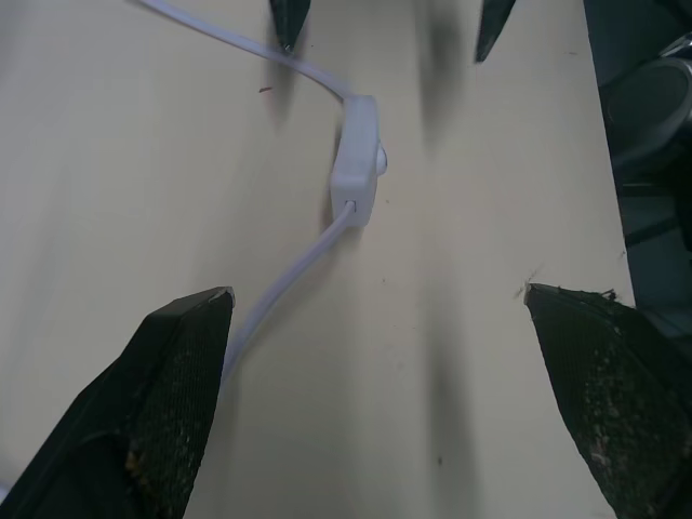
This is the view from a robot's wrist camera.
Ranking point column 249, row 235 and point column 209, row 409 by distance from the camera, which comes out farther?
Point column 249, row 235

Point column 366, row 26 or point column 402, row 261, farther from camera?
Point column 366, row 26

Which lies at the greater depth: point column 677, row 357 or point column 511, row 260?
Point column 511, row 260

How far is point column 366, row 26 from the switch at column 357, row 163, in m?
0.107m

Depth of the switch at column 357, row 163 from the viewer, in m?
0.155m

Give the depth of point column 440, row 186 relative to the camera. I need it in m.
0.185m

